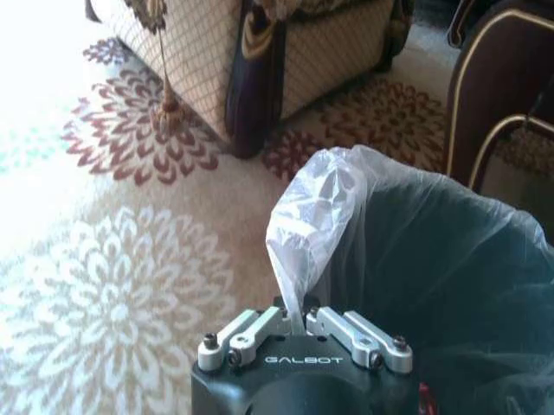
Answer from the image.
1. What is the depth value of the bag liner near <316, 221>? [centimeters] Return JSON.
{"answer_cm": 19.9}
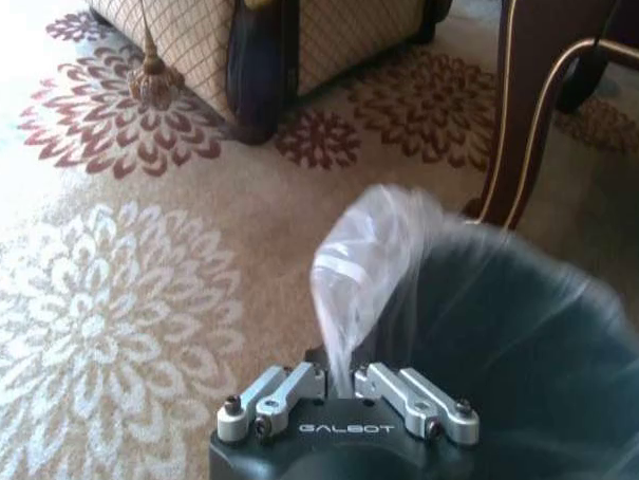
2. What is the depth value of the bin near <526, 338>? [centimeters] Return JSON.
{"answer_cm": 25.0}
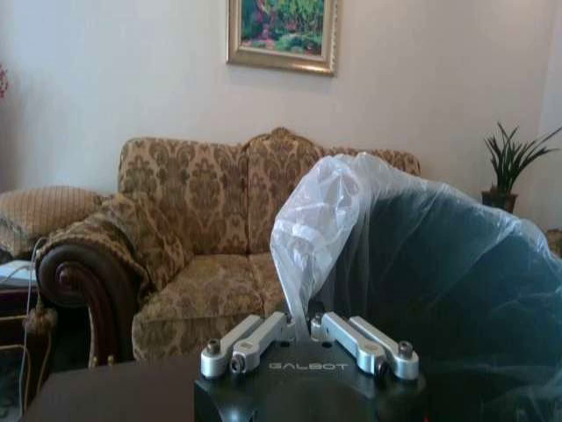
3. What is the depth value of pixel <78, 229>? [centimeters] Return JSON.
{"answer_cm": 113.6}
